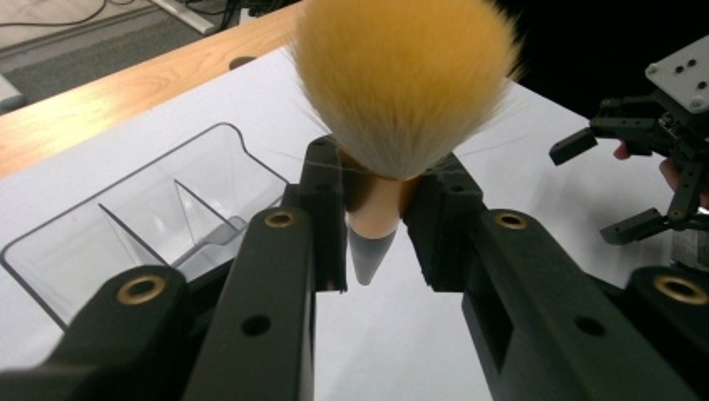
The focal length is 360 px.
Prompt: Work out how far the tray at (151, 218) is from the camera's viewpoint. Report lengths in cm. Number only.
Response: 22.0

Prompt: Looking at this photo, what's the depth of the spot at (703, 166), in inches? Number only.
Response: 10.3

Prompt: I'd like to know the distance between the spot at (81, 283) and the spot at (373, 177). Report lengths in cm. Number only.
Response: 19.3

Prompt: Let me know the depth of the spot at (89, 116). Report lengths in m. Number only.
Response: 0.369

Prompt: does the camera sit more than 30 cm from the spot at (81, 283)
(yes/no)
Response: no

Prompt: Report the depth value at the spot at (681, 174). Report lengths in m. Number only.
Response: 0.289

